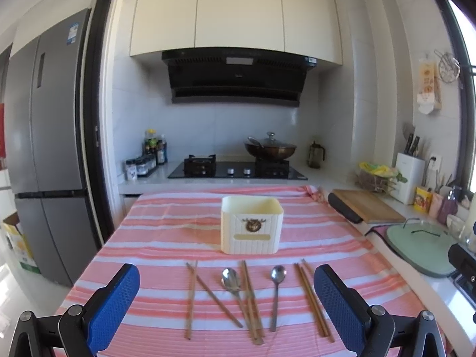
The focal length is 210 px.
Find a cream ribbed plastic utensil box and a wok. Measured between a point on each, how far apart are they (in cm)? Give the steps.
Cream ribbed plastic utensil box: pixel (251, 220), depth ≈ 49.9 cm
Wok: pixel (269, 149), depth ≈ 106.0 cm
Difference in the image plane ≈ 38.2 cm
Depth difference = 106.0 - 49.9 = 56.1 cm
Distance = √(difference in the image plane² + depth difference²) = √(38.2² + 56.1²) = 67.9 cm
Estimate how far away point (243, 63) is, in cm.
101.4
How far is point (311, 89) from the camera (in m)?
1.265
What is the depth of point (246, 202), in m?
0.609
